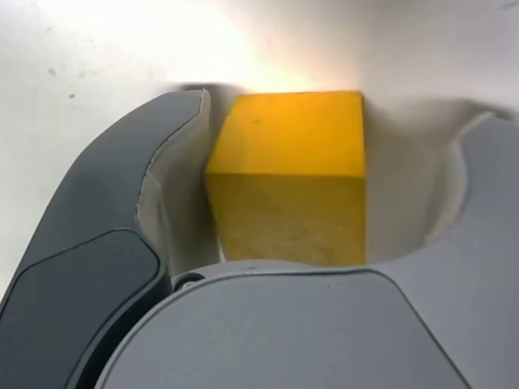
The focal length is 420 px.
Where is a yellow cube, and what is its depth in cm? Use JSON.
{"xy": [287, 162], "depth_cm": 10.9}
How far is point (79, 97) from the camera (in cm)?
15.8
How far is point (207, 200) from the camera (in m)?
0.122
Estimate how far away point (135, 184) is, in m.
0.085
